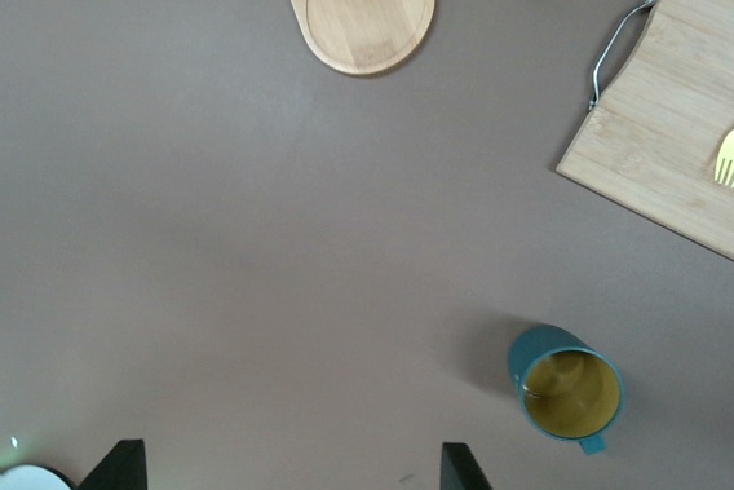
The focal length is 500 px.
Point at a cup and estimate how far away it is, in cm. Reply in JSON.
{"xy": [571, 391], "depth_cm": 49.2}
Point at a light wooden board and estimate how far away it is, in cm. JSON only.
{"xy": [365, 16], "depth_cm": 49.9}
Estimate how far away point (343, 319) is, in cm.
55.2
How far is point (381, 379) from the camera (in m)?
0.551
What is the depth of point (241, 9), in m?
0.534
